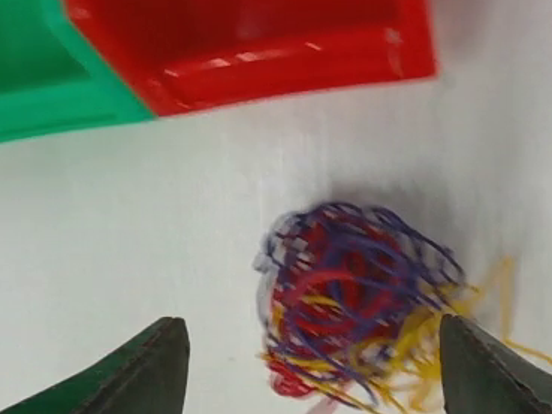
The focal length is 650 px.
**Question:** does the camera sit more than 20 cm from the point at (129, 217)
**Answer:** yes

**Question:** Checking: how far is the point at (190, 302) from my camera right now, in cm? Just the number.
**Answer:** 33.7

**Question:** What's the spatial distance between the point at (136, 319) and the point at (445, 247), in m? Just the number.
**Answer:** 0.170

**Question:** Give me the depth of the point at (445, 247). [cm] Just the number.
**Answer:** 28.6

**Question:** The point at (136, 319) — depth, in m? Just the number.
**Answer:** 0.352

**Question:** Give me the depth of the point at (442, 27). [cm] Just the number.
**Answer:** 26.7

